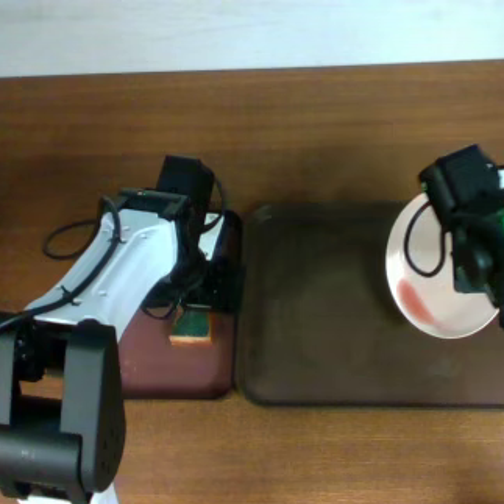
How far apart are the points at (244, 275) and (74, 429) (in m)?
0.404
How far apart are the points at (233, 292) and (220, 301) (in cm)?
3.0
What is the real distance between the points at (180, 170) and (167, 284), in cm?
12.8
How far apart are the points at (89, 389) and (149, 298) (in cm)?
35.5
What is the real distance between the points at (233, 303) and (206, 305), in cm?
3.5
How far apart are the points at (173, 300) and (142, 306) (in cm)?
5.1
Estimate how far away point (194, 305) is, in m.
0.826
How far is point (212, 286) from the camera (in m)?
0.834
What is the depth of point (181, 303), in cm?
82.7
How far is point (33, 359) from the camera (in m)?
0.522
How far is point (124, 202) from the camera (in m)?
0.658
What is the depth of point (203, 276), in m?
0.809
